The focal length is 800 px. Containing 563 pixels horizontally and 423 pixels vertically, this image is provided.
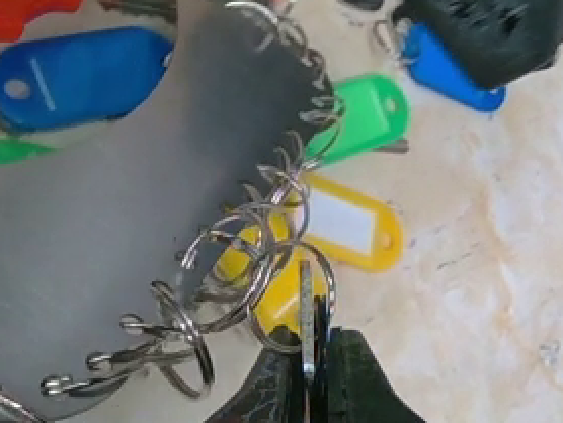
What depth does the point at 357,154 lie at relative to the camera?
247 millimetres

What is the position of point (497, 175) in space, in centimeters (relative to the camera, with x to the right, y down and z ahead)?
(7.7, -1.3, 27.9)

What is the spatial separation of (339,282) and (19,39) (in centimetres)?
11.0

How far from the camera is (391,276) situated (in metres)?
0.249

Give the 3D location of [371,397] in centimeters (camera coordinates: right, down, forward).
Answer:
(1.2, 2.4, 10.3)

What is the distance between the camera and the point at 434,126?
0.266m

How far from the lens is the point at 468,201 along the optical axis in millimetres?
270

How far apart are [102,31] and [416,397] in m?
0.143

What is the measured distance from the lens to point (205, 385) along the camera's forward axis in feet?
0.658

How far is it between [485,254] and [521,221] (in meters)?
0.023

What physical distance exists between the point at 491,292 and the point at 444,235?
0.093ft

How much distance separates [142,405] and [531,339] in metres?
0.147

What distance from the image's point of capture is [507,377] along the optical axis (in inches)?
10.64

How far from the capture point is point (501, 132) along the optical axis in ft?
0.927

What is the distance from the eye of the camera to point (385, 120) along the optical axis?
0.814ft

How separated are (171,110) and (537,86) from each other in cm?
16.6

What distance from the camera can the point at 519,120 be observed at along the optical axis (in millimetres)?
288

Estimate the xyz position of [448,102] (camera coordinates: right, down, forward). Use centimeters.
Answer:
(5.8, -3.7, 27.0)
